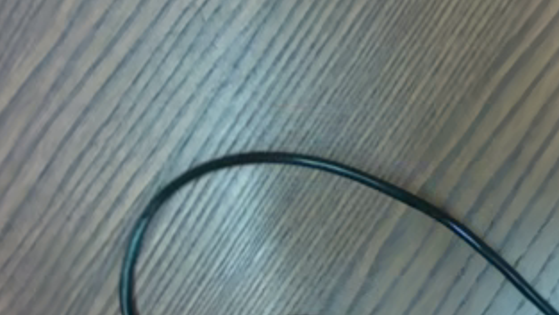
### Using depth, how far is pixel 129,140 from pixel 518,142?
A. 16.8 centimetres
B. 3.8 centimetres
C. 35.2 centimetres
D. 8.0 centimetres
A. 16.8 centimetres

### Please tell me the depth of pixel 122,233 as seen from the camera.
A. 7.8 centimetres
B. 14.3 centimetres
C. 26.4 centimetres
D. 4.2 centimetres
C. 26.4 centimetres

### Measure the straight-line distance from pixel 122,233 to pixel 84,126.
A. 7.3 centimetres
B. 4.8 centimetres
B. 4.8 centimetres

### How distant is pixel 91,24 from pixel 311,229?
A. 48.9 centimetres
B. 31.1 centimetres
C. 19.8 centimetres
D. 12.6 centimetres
D. 12.6 centimetres

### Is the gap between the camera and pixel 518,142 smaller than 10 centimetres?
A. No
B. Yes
A. No

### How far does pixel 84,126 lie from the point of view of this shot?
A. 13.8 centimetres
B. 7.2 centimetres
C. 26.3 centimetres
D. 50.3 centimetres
C. 26.3 centimetres

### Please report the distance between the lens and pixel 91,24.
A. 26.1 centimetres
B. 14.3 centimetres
A. 26.1 centimetres

